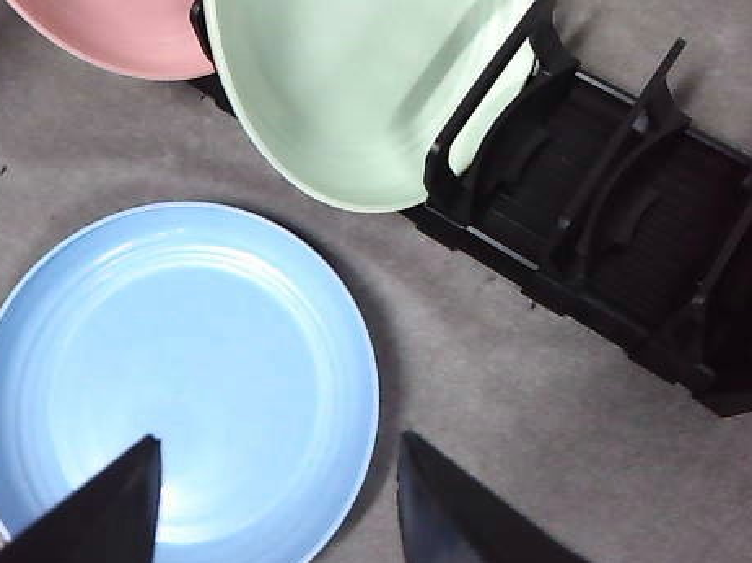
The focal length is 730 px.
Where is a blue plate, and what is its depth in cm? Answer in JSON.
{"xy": [173, 401], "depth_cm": 37.3}
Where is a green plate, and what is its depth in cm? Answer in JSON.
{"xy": [376, 26], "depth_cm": 35.6}
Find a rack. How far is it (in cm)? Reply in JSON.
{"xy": [620, 220], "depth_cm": 36.2}
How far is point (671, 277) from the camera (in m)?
0.358
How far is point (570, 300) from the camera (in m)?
0.353
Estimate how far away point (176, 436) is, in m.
0.368
